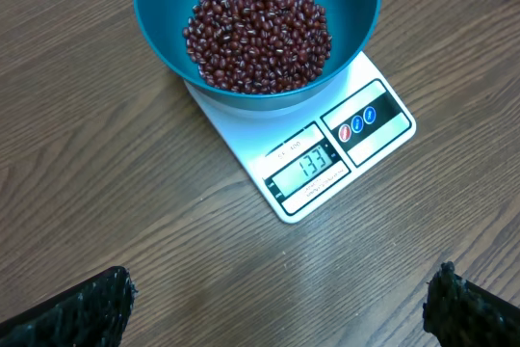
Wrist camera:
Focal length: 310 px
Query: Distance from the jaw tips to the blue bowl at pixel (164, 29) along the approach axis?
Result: about 185 mm
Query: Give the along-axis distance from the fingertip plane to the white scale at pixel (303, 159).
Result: about 179 mm
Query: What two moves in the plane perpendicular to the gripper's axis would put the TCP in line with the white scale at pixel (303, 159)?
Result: right: 16 mm and down: 35 mm
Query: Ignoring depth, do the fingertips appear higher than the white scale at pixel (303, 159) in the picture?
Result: no
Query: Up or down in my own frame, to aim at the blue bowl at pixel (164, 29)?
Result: up
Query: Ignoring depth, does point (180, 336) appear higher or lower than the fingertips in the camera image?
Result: lower
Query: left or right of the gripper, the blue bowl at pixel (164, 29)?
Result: left
